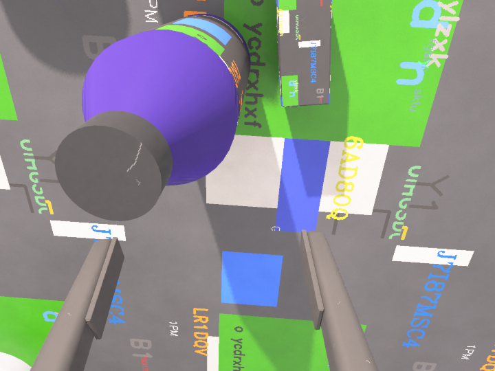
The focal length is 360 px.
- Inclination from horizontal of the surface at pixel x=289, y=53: 0°
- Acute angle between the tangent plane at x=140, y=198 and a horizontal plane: 0°
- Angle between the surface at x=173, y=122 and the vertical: 28°
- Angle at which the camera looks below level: 61°
